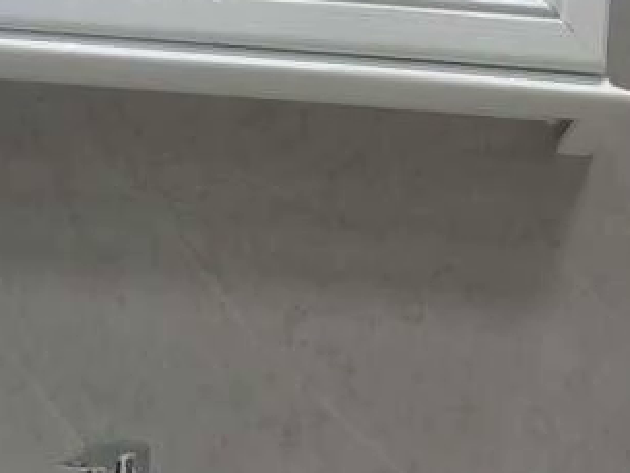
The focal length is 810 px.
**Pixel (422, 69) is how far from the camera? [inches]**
20.6

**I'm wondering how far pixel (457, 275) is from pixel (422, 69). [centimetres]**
16.5

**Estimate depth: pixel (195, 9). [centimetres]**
54.5

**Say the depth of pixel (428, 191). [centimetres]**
62.2

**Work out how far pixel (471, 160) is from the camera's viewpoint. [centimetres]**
62.1

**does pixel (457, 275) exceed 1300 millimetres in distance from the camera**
No

